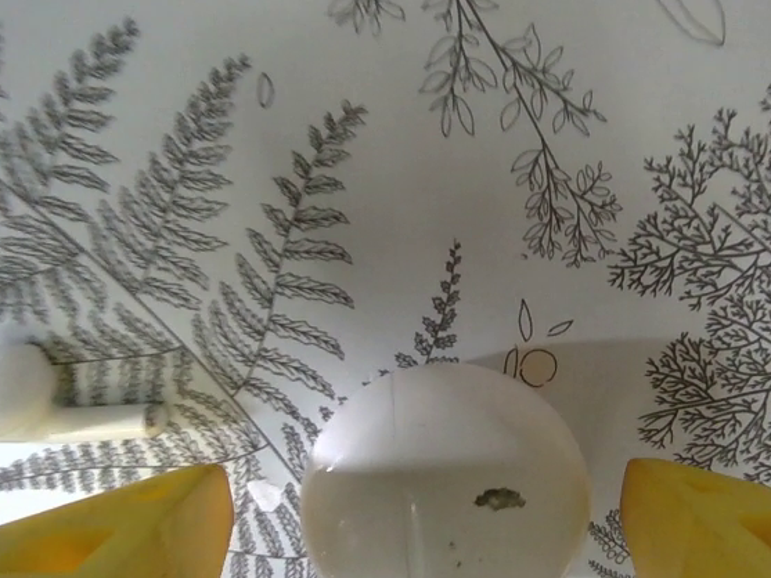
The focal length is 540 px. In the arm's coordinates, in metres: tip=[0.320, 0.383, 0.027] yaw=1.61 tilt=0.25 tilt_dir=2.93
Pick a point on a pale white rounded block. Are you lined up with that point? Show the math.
Pale white rounded block: at (446, 495)
Going straight down, the gripper lands at: (427, 487)
Offset right in the picture ≈ 0.002 m
Offset up in the picture ≈ 0.005 m
Picture right, in the arm's axes = (cos(yaw), sin(yaw)) = (cos(1.61), sin(1.61)) = (-0.039, 0.999)
Picture up, in the arm's axes = (-sin(yaw), cos(yaw)) = (-0.999, -0.039)
Move = offset right × picture right + offset up × picture up = 0.002 × (-0.039, 0.999) + 0.005 × (-0.999, -0.039) = (-0.005, 0.002) m
Target = tip + move = (0.320, 0.383) + (-0.005, 0.002) = (0.315, 0.385) m
Distance to move = √((-0.005)² + 0.002²) = 0.005 m
Lined up (within 0.02 m)? 0.005 < 0.02, so yes
